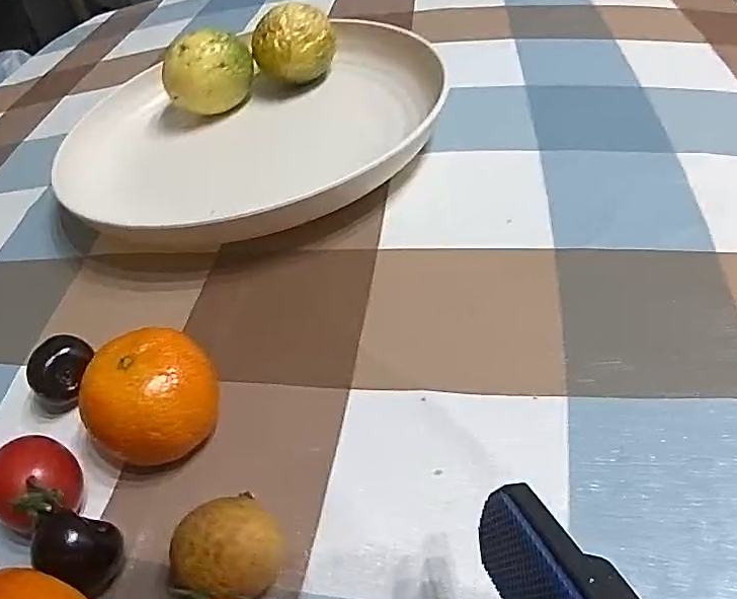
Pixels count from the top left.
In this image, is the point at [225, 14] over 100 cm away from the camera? no
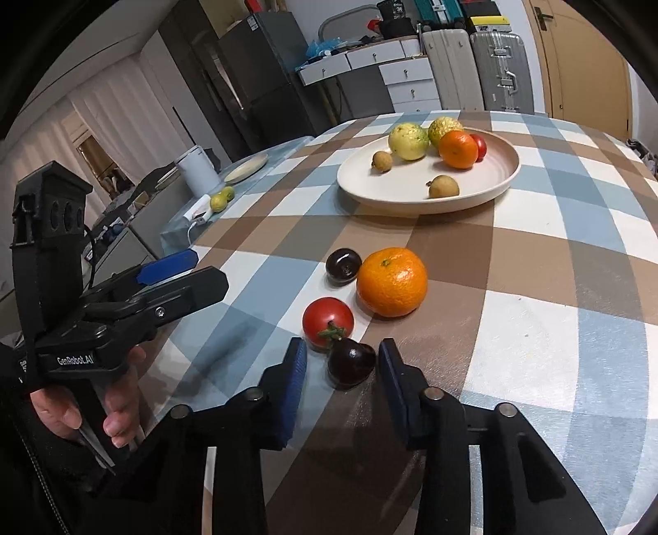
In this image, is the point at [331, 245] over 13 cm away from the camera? yes
